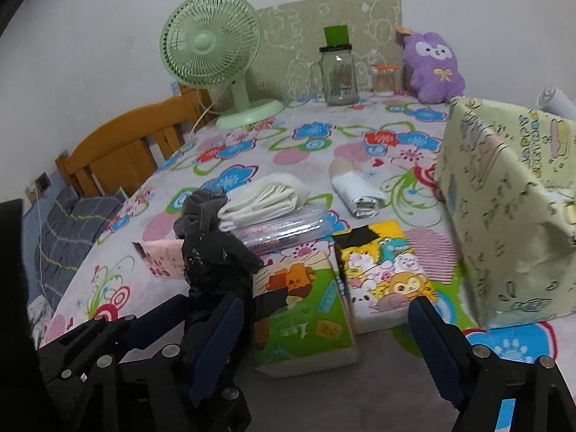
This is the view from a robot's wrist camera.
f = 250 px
From where this photo was taken, how far away is the green tissue pack at 303,312? Give it in millimeters. Roughly is fine.

The green tissue pack at 303,312 sits about 134 mm away.

For my lab report, what is the width of the green tissue pack at 303,312? Give it in millimeters. Roughly is fine.

About 54 mm across.

Tell me how far it is between the yellow tissue pack at 383,275 and the patterned box at 542,234. Give it in millimeters. Roughly is fine.

Roughly 94 mm in a straight line.

What distance separates the yellow tissue pack at 383,275 from the camera? Give it in millimeters. Roughly is fine.

Roughly 148 mm.

